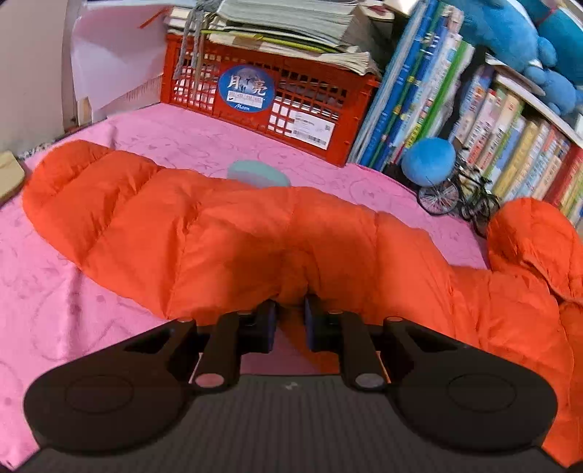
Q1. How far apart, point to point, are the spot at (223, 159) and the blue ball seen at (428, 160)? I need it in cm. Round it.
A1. 26 cm.

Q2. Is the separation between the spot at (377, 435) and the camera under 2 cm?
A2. No.

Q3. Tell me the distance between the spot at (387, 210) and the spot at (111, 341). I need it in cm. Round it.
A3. 31 cm.

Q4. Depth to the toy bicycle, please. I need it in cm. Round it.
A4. 34 cm.

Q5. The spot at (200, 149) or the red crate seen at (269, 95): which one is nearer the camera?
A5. The spot at (200, 149).

